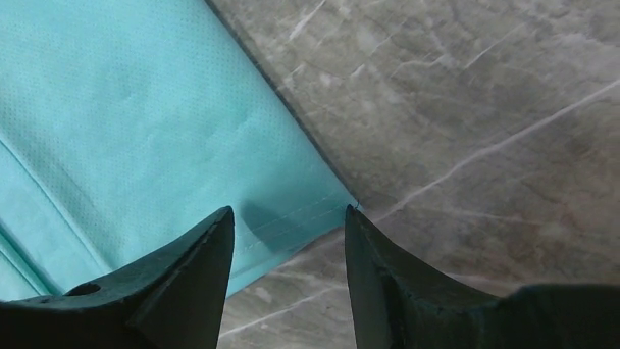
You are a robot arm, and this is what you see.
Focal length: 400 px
[request] Tell me the sideways distance I'd have to cover to line up with the teal cloth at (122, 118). (Unit: cm) Format: JSON Use signs: + is right.
[reply] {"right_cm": -6}
[request] How much distance separates the camera from the teal cloth (cm)? Format: JSON
[reply] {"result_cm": 16}
